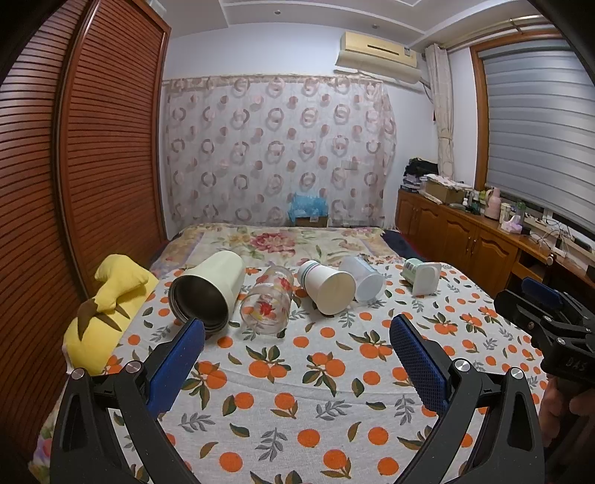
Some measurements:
**Question:** How much further away from here is the surface at (247,174) than the surface at (424,279)? Roughly is fine.
**Answer:** Roughly 167 cm.

**Question:** Is the surface at (250,199) less than 100 cm away from where the picture was taken? Answer yes or no.
**Answer:** No.

**Question:** How much distance separates the camera from the surface at (257,257)? Roughly is fine.
**Answer:** Roughly 115 cm.

